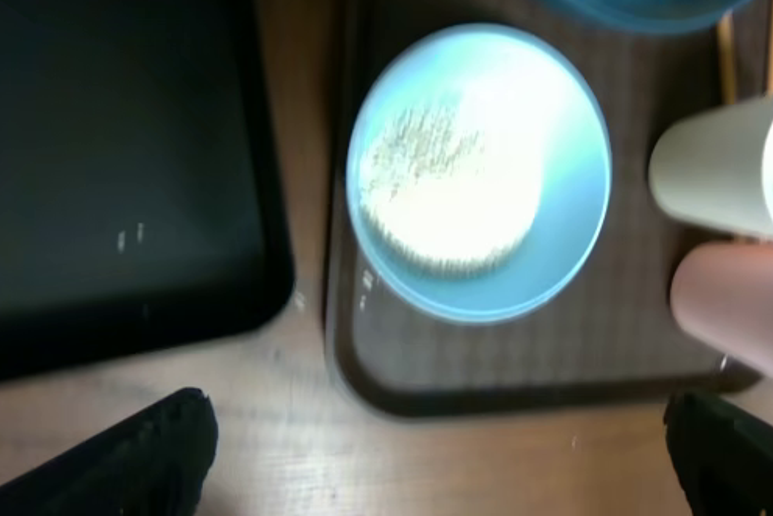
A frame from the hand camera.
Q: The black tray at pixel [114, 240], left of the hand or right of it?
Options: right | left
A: left
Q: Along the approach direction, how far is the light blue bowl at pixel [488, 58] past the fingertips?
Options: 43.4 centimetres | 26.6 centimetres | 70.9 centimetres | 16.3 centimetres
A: 16.3 centimetres
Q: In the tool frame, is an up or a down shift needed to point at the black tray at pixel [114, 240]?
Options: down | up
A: down
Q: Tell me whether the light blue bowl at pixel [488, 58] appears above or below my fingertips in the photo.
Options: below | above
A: above
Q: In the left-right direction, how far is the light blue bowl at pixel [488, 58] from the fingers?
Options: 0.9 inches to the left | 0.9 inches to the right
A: 0.9 inches to the right
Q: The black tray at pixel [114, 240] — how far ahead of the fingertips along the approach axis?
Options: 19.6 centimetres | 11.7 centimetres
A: 11.7 centimetres
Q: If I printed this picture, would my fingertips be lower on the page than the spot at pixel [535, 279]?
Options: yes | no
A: yes
